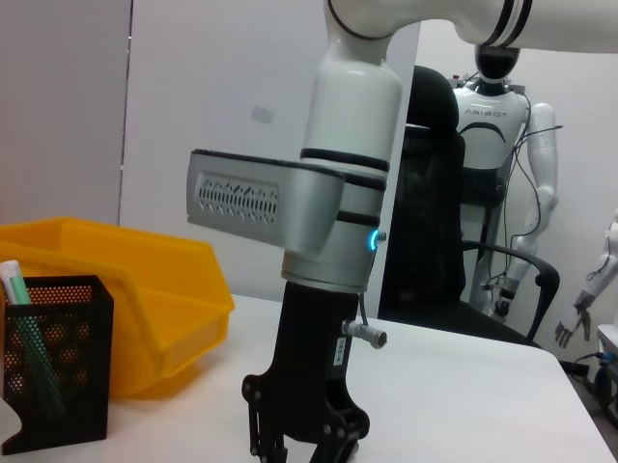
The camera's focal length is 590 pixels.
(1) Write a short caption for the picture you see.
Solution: A robot arm over a white table in a robotics workspace.
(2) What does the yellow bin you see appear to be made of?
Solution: It appears to be made of plastic.
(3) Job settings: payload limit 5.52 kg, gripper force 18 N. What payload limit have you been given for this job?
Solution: 5.52 kg
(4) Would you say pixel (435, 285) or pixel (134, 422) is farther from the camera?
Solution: pixel (435, 285)
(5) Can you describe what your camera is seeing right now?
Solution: A white and black robot arm reaches down over a white table with a yellow bin and a black mesh holder on the left, while an office chair and a humanoid robot stand behind it.
